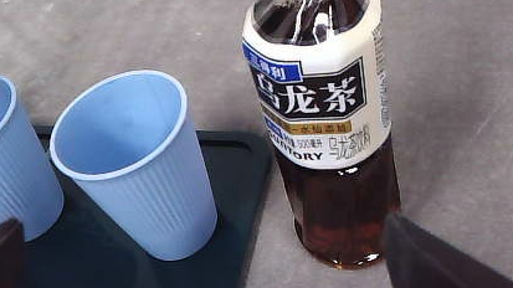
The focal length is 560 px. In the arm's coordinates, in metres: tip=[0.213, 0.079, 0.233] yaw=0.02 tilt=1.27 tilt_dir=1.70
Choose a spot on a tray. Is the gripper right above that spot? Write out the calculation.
Tray: at (90, 281)
Where the gripper would land: below the image
Error right in the image: about -0.145 m
Error up in the image: about 0.134 m
Image right, in the arm's axes = (cos(yaw), sin(yaw)) = (cos(0.02), sin(0.02)) = (1.000, 0.020)
Image up, in the arm's axes = (-sin(yaw), cos(yaw)) = (-0.020, 1.000)
Move = error right * image right + error up * image up = -0.145 * (1.000, 0.020) + 0.134 * (-0.020, 1.000) = (-0.148, 0.131) m
Target = tip + move = (0.213, 0.079) + (-0.148, 0.131) = (0.065, 0.210) m
Length of the move = sqrt((-0.148)^2 + 0.131^2) = 0.198 m
Lined up (within 0.02 m)? 0.198 >= 0.02, so no
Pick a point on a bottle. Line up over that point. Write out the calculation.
Bottle: at (313, 45)
Where the gripper would land: below the image
Error right in the image: about 0.033 m
Error up in the image: about 0.108 m
Image right, in the arm's axes = (cos(yaw), sin(yaw)) = (cos(0.02), sin(0.02)) = (1.000, 0.020)
Image up, in the arm's axes = (-sin(yaw), cos(yaw)) = (-0.020, 1.000)
Move = error right * image right + error up * image up = 0.033 * (1.000, 0.020) + 0.108 * (-0.020, 1.000) = (0.031, 0.109) m
Target = tip + move = (0.213, 0.079) + (0.031, 0.109) = (0.244, 0.188) m
Length of the move = sqrt(0.031^2 + 0.109^2) = 0.113 m
Lined up already (within 0.02 m)? 0.113 >= 0.02, so no
